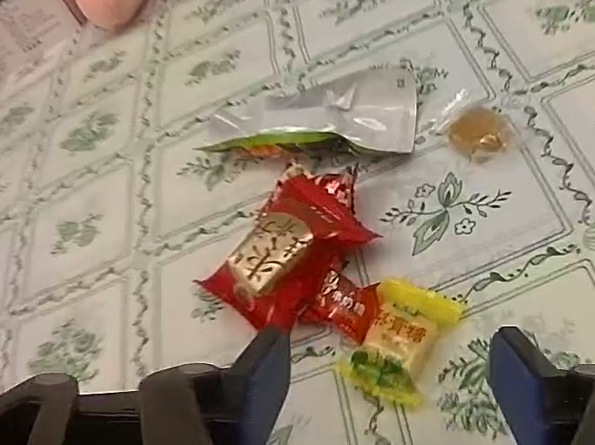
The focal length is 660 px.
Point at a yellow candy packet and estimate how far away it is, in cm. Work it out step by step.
Pixel: (382, 367)
Endpoints: (373, 395), (423, 289)
Size in the image = √((423 - 373)² + (395 - 289)²) = 117 px
True size ≈ 4.3 cm
Distance = focal length × true size / size in the image = 660 × 4.3 / 117 = 24.3 cm
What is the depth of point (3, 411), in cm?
7.3
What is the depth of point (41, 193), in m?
0.391
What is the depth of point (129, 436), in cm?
8.0
